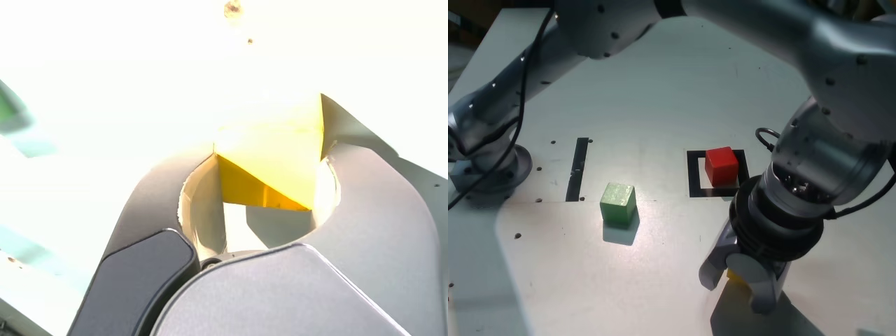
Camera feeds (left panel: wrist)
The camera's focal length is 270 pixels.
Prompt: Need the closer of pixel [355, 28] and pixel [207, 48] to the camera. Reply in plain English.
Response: Pixel [355, 28] is closer.

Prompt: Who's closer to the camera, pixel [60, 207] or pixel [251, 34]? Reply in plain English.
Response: Looks like pixel [251, 34].

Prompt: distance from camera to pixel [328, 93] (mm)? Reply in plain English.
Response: I'd estimate 126 millimetres.

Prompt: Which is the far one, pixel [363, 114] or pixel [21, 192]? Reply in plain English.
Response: Pixel [21, 192] is the farther one.

